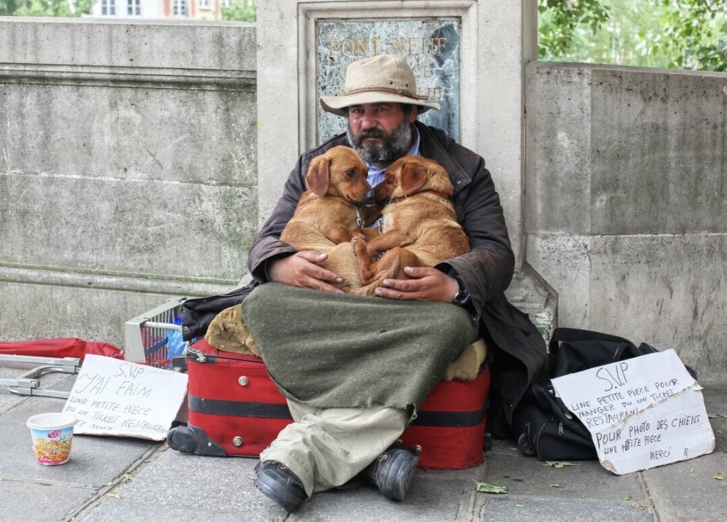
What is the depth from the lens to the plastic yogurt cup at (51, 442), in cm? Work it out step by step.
Edge pixels: (51, 412), (51, 466)
True span parallel to the image plane ≈ 20.6 cm
Apparent span = 466 − 412 = 54 px
Focal length ≈ 910 px
Distance = focal length × true span / apparent span = 910 × 20.6 / 54 = 347.1 cm
